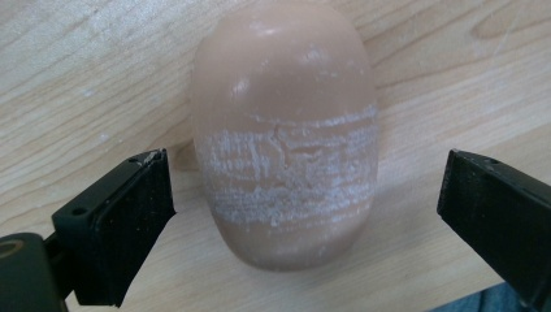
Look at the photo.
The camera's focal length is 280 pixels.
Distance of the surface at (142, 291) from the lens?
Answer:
Close to 4.9in.
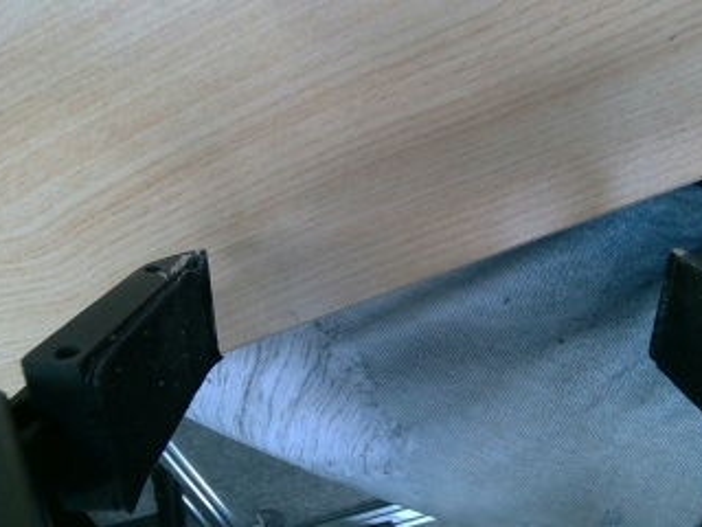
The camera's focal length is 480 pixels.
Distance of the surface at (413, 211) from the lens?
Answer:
Close to 4.1in.
